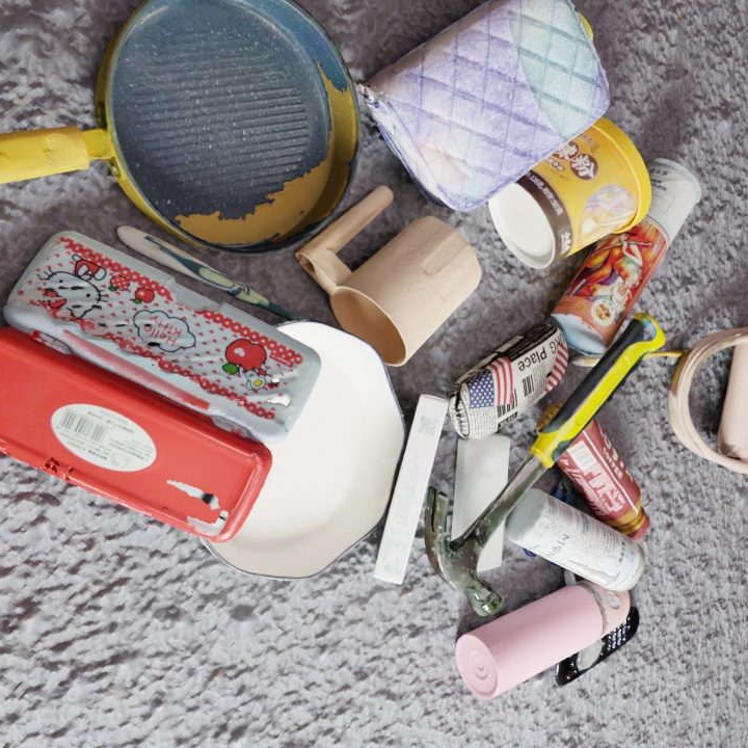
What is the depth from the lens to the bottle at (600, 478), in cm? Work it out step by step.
Edge pixels: (551, 404), (640, 539)
True size across the line of sight ≈ 16.7 cm
Size in pixels = sqrt((640 - 551)^2 + (539 - 404)^2) = 162 px
Focal length ≈ 950 px
Depth = focal length * true size / size in pixels = 950 * 16.7 / 162 = 97.9 cm
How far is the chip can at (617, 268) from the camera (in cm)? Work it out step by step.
Edge pixels: (684, 166), (568, 347)
True size across the line of sight ≈ 22.3 cm
Size in pixels = sqrt((684 - 568)^2 + (347 - 166)^2) = 215 px
Depth = focal length * true size / size in pixels = 950 * 22.3 / 215 = 98.5 cm
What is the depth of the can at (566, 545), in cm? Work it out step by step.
Edge pixels: (511, 510), (642, 575)
True size across the line of sight ≈ 14.7 cm
Size in pixels = sqrt((642 - 511)^2 + (575 - 510)^2) = 146 px
Depth = focal length * true size / size in pixels = 950 * 14.7 / 146 = 95.7 cm
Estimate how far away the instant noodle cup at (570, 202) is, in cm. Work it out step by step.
Edge pixels: (508, 250), (640, 155)
True size across the line of sight ≈ 15.3 cm
Size in pixels = sqrt((640 - 508)^2 + (250 - 155)^2) = 163 px
Depth = focal length * true size / size in pixels = 950 * 15.3 / 163 = 89.2 cm
